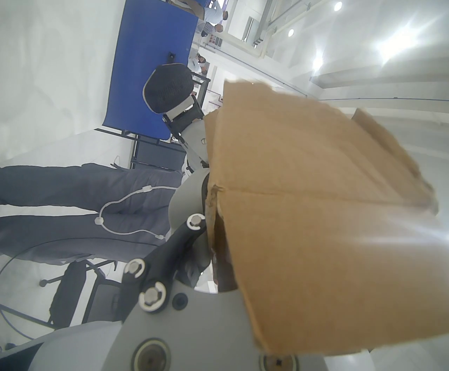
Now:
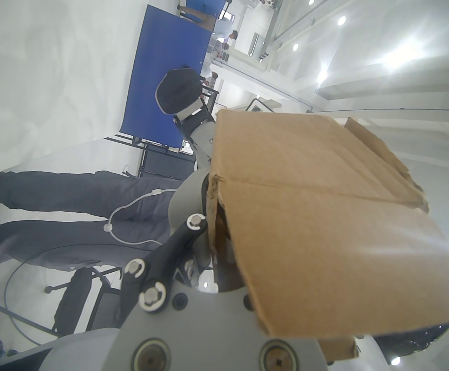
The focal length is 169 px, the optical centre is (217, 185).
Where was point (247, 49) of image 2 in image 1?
[241, 33]
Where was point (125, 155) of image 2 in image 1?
[115, 145]
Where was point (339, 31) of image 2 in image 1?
[335, 17]
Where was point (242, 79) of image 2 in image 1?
[235, 66]
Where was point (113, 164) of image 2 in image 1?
[103, 154]
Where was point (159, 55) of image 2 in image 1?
[143, 42]
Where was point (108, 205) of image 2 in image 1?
[96, 199]
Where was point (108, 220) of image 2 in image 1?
[98, 213]
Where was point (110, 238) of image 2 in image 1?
[102, 230]
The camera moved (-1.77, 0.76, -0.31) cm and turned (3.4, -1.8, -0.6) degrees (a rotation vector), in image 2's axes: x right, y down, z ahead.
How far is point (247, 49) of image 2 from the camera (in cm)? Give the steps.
Same point in image 1: (241, 33)
Lens distortion: too large to triangulate
Depth by eye ≈ 547.2 cm
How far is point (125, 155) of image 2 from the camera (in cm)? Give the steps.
Same point in image 1: (115, 145)
Lens distortion: small
Without the rotation = (115, 145) rotated by (-3.4, 1.8, 0.6) degrees = (124, 155)
Disparity in x = 124 − 125 = -1 px, too small to triangulate
Depth by eye ≈ 300.6 cm
